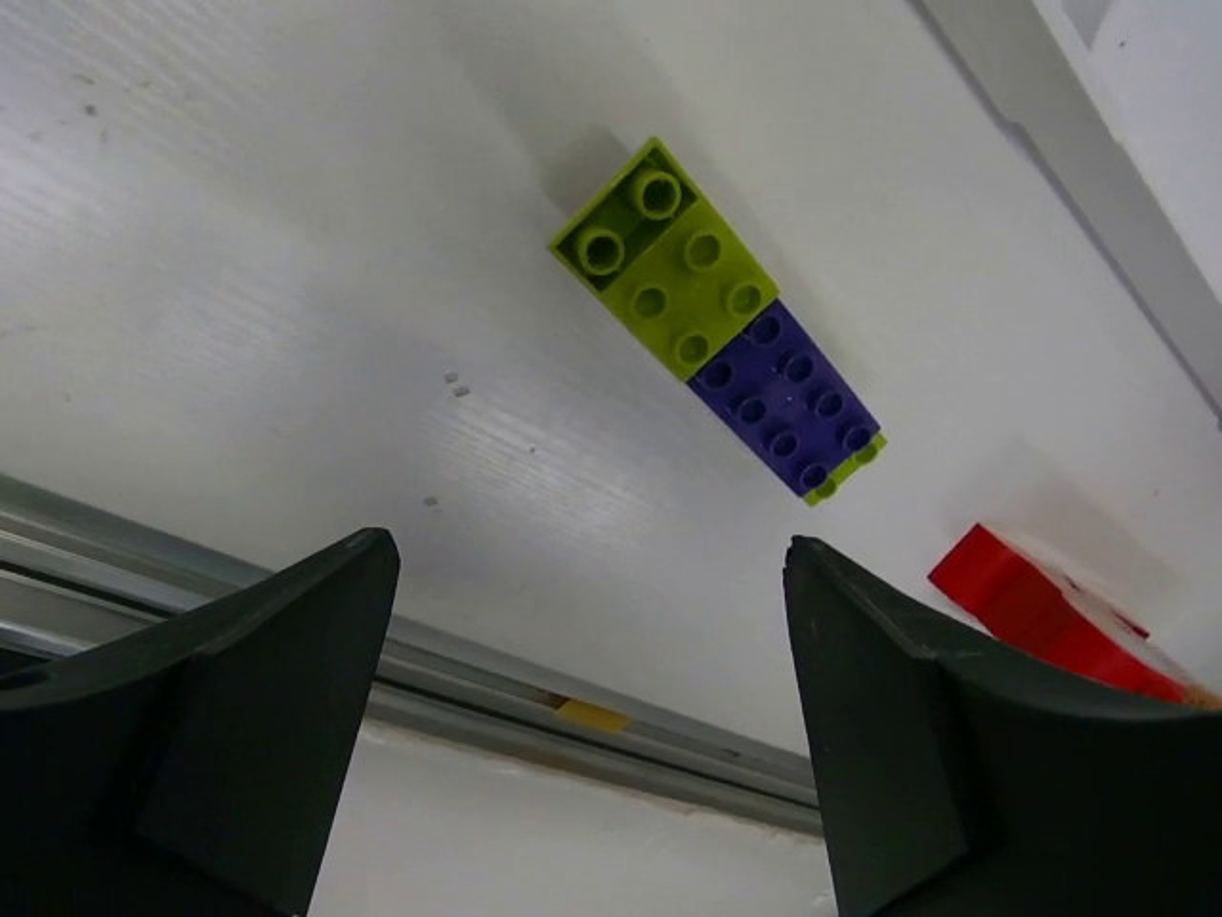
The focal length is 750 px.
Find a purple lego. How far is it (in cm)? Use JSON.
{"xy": [770, 383], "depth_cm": 19.7}
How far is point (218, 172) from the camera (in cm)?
17.3
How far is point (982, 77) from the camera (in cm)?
20.4
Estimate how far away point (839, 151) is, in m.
0.208
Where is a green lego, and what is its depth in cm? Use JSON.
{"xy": [646, 247], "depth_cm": 16.1}
